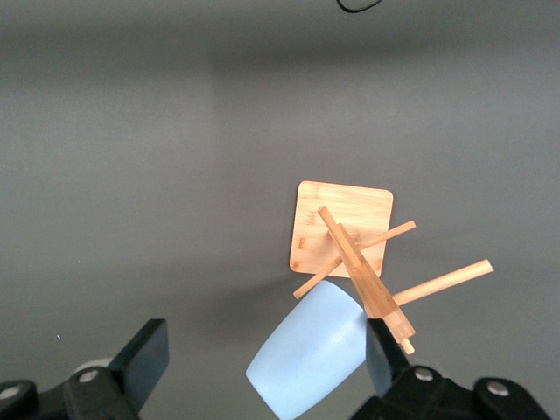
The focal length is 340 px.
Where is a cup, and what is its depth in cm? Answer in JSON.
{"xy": [311, 362], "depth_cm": 27.0}
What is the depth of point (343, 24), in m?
0.549
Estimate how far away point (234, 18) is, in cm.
54.9
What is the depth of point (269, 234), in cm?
60.2
